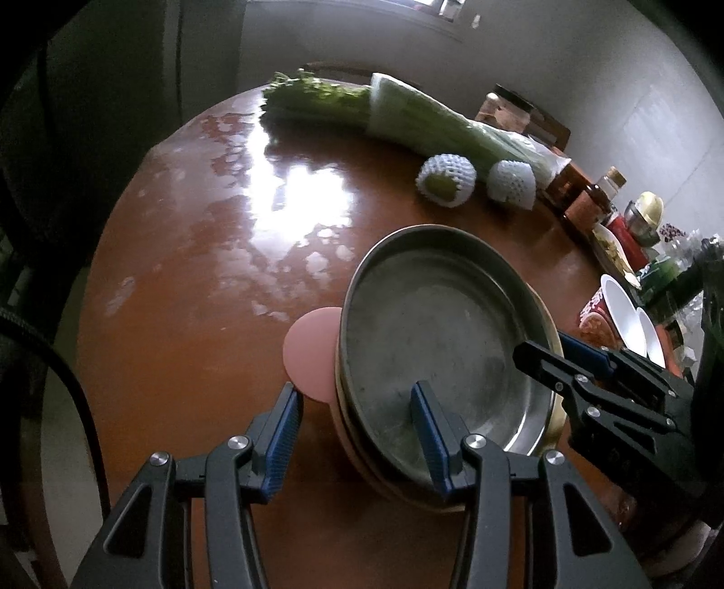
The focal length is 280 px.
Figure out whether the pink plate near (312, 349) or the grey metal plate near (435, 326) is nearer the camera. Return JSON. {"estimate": "pink plate"}
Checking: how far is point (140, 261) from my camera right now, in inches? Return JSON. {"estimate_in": 5.9}
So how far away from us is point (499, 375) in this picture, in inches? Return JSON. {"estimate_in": 5.8}
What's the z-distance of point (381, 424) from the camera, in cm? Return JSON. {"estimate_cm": 11.8}
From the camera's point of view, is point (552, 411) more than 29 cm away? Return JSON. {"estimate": false}
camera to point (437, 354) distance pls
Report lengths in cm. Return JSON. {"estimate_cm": 14.2}
